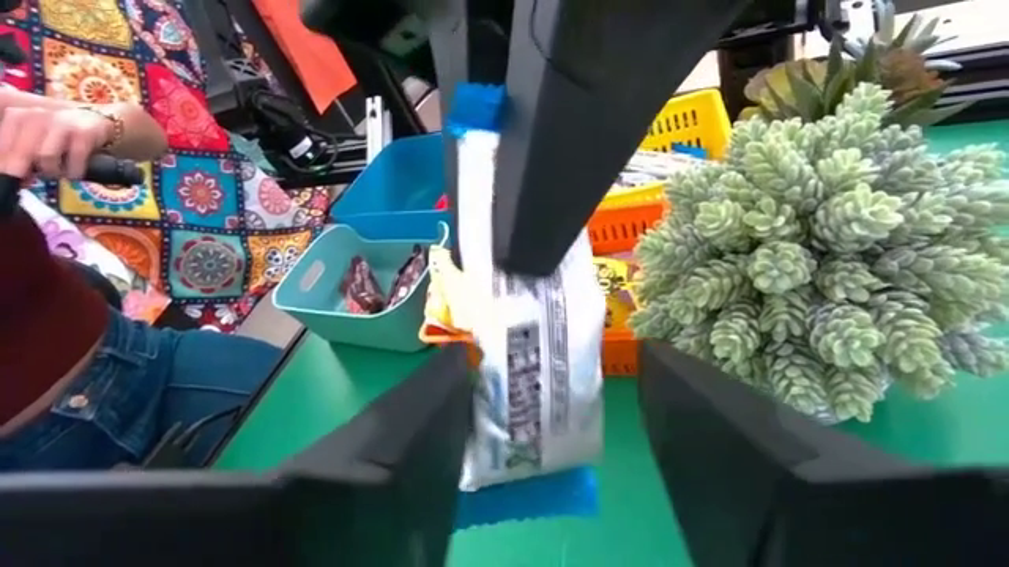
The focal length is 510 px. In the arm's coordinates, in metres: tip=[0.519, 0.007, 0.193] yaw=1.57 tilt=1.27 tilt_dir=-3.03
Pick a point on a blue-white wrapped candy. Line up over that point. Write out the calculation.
Blue-white wrapped candy: pixel (528, 392)
Where the gripper would land: (551, 366)
Error right in the picture: about -0.004 m
Error up in the picture: about -0.010 m
Picture right, in the arm's axes = (cos(yaw), sin(yaw)) = (cos(1.57), sin(1.57)) = (0.001, 1.000)
Picture up, in the arm's axes = (-sin(yaw), cos(yaw)) = (-1.000, 0.001)
Move = error right * picture right + error up * picture up = -0.004 * (0.001, 1.000) + (-0.010) * (-1.000, 0.001) = (0.010, -0.004) m
Goal = tip + move = (0.519, 0.007) + (0.010, -0.004) = (0.529, 0.003) m
Length of the move = sqrt(0.010^2 + (-0.004)^2) = 0.011 m
Lined up already (within 0.02 m)? 0.011 < 0.02, so yes
